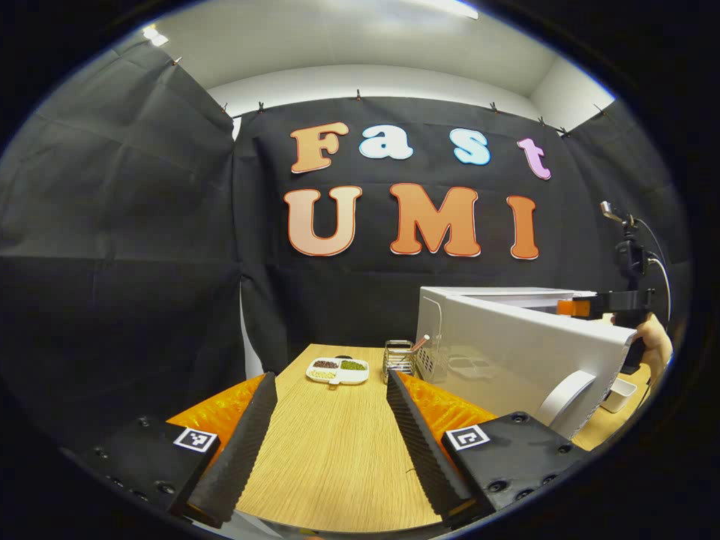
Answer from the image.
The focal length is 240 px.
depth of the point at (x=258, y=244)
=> 976 millimeters
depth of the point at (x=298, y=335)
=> 1022 millimeters
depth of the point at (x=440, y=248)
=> 921 millimeters
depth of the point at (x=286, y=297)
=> 994 millimeters
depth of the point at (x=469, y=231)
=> 913 millimeters
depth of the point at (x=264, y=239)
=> 993 millimeters
